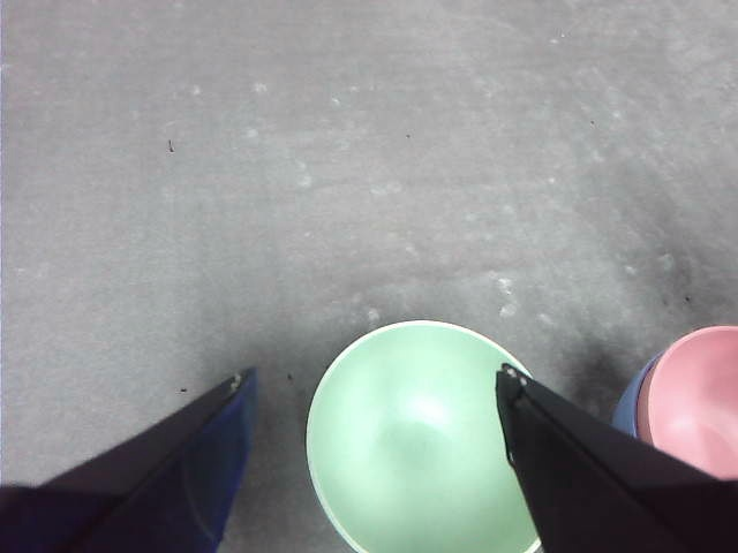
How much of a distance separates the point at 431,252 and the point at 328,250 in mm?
94

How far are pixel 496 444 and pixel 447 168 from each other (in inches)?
11.48

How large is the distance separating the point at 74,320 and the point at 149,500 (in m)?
0.36

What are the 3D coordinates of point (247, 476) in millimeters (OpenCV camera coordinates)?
(-85, 130, 344)

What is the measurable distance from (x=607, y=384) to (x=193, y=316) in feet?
1.08

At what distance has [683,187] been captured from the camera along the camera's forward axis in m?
0.57

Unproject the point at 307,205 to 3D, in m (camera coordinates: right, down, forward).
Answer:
(-0.066, -0.067, 0.485)

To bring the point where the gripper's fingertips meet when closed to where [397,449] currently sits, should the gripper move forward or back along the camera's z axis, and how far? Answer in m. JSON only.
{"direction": "forward", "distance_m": 0.227}

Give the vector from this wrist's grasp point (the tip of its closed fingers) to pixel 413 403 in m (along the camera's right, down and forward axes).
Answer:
(0.025, 0.063, 0.241)

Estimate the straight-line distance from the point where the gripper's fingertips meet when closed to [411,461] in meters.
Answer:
0.25

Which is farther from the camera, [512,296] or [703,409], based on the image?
[512,296]

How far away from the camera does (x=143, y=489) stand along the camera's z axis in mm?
80

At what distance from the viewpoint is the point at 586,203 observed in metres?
0.54

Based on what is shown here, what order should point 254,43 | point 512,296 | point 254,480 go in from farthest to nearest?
point 254,43
point 512,296
point 254,480

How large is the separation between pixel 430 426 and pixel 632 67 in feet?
1.94

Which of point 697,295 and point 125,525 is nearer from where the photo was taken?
point 125,525

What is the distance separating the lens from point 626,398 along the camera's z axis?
0.33m

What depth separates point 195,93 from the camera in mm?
554

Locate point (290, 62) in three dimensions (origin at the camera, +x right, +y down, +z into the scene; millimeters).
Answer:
(-101, -248, 606)

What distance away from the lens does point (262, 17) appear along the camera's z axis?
65.2cm

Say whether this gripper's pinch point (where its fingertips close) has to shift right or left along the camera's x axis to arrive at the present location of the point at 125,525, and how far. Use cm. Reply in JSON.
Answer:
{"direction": "left", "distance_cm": 3.6}

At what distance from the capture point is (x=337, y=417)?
33.1 centimetres

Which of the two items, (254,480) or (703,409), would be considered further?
(703,409)

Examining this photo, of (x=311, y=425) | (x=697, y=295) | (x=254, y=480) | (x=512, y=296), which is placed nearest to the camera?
(x=311, y=425)

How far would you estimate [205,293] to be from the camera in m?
0.42

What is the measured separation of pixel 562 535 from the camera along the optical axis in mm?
99

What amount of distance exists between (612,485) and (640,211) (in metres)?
0.53
